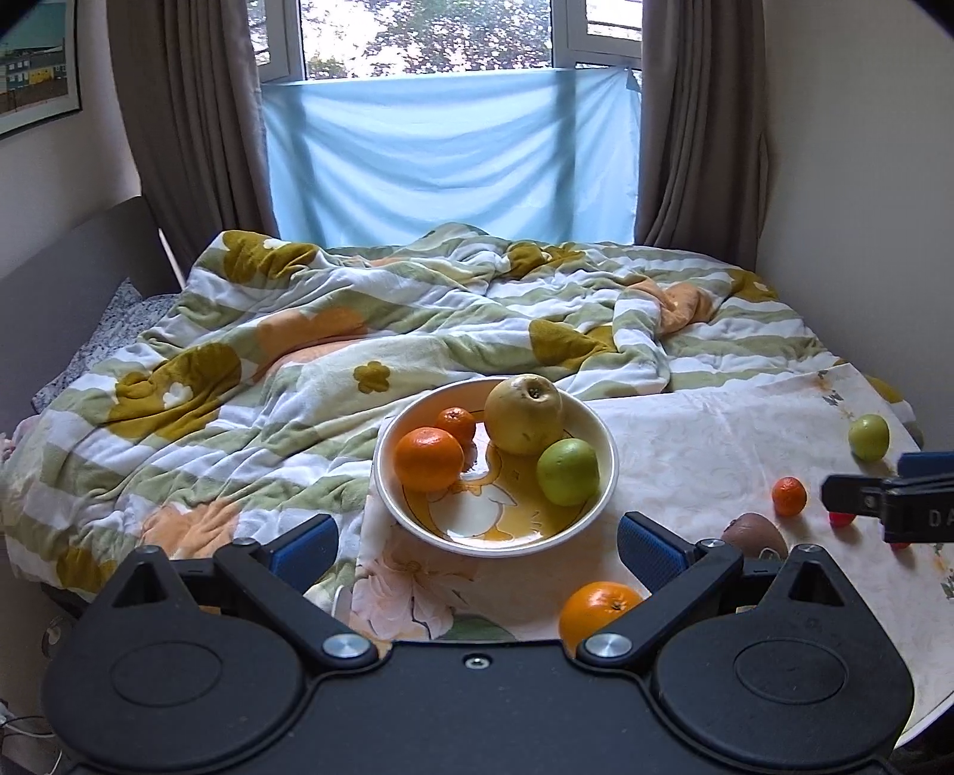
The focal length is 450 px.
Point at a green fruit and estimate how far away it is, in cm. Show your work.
Position in the image: (567, 469)
Endpoints: (563, 439), (571, 504)
Size in the image = √((571 - 563)² + (504 - 439)²) = 65 px
True size ≈ 4.9 cm
Depth = focal length × true size / size in the image = 450 × 4.9 / 65 = 33.9 cm
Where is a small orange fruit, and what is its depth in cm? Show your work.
Position in the image: (429, 456)
Endpoints: (393, 459), (464, 459)
Size in the image = 464 - 393 = 71 px
True size ≈ 5.6 cm
Depth = focal length × true size / size in the image = 450 × 5.6 / 71 = 35.5 cm
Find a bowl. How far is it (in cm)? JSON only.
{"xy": [495, 512], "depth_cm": 34.6}
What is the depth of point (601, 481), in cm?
33.7
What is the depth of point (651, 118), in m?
1.103
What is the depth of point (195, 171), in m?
1.044
